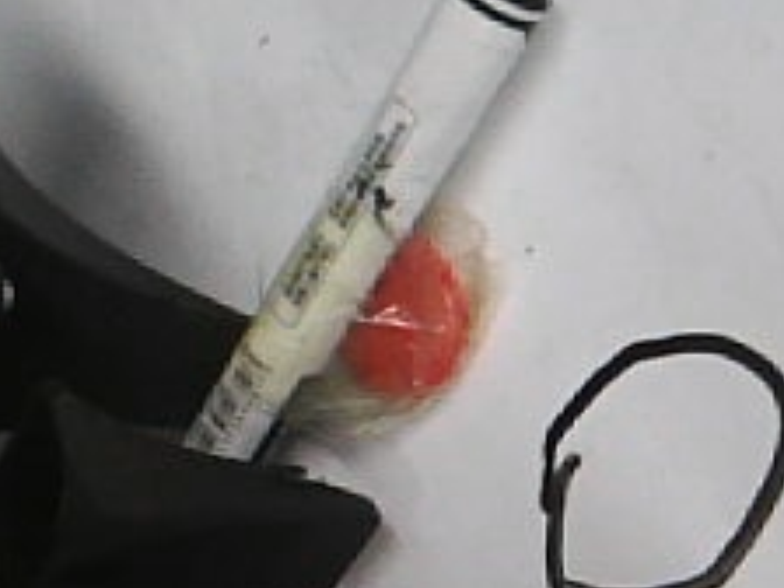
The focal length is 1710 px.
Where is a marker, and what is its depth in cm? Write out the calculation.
Position in the image: (470, 47)
Endpoints: (335, 183), (410, 227)
Size in pixels = sqrt((410 - 335)**2 + (227 - 183)**2) = 87 px
Real size ~ 1.4 cm
Depth = focal length * real size / size in pixels = 1710 * 1.4 / 87 = 27.5 cm
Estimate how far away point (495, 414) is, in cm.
28.5
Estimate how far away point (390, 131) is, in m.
0.267
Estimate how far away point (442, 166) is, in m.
0.271
